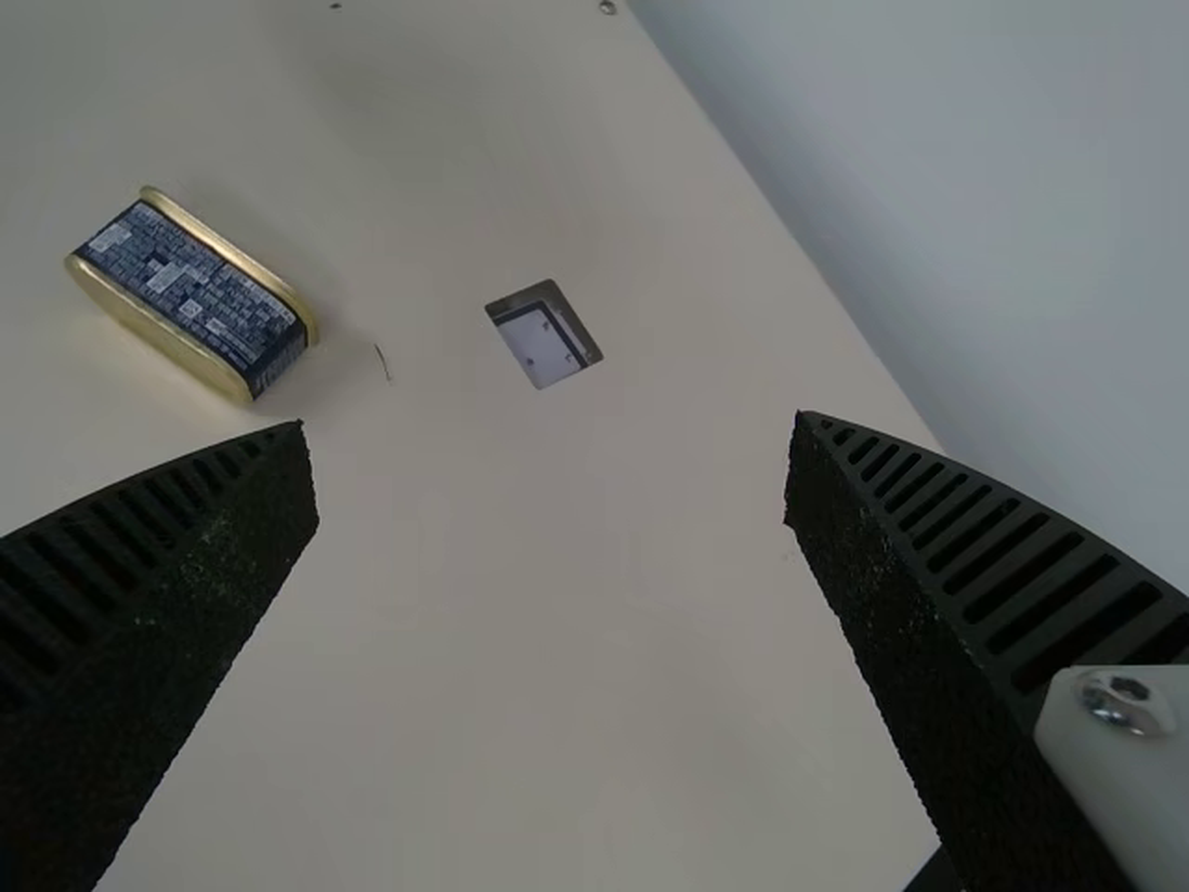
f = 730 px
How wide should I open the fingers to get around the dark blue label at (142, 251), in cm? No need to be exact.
4
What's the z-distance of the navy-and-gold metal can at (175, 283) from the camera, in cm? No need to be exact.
33
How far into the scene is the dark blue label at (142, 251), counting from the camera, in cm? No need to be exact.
33
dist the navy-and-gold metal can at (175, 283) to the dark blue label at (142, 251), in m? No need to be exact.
0.02
